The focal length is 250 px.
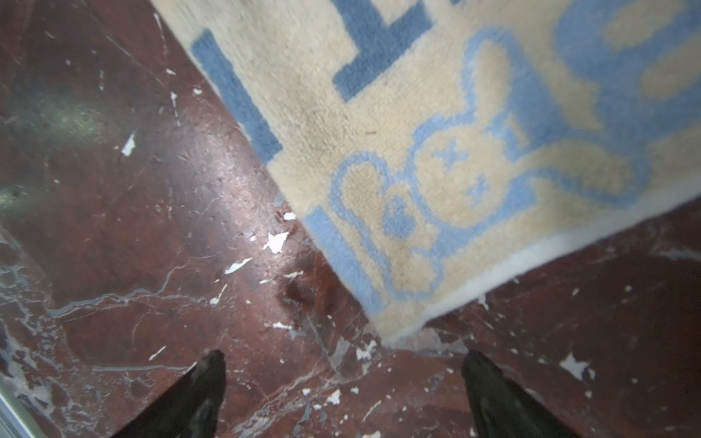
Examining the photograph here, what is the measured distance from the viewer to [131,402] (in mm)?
152

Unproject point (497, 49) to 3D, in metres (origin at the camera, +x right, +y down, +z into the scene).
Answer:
(0.049, -0.050, 0.077)

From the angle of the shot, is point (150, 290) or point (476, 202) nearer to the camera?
point (476, 202)

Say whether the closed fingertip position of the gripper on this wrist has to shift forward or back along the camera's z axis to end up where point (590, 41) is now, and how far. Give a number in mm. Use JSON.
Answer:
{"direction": "back", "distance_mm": 24}

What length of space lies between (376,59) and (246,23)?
0.047m

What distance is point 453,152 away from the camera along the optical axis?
0.087 m

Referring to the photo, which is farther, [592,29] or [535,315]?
[535,315]

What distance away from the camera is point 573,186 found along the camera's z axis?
7.8 centimetres

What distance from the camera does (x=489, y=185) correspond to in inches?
3.38

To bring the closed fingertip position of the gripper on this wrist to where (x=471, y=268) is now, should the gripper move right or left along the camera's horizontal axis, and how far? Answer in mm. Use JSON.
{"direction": "right", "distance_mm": 50}

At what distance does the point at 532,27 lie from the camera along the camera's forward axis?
0.242 ft

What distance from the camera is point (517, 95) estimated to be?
7.8 cm

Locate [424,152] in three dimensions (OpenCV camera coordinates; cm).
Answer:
(3.0, -2.3, 8.9)

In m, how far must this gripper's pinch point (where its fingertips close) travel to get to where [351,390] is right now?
0.044

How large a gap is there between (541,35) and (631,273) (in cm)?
9.2

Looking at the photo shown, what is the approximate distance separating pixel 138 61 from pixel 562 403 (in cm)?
23.8

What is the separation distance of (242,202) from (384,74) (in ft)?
0.256

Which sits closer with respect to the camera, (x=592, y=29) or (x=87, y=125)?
(x=592, y=29)

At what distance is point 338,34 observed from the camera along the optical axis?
0.279 feet

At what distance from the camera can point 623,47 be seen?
0.227 ft

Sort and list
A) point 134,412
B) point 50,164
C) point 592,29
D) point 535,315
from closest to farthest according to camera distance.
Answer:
point 592,29 → point 535,315 → point 50,164 → point 134,412

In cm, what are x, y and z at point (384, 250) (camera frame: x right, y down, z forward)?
(1.7, 1.1, 9.7)

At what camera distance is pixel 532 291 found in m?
0.104

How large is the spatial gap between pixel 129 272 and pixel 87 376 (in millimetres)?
81

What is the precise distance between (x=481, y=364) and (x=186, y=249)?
0.136m

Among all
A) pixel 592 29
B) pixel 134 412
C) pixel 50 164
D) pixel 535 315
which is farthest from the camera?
pixel 134 412

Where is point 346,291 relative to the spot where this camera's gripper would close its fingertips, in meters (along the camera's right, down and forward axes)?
(0.003, -0.020, 0.022)
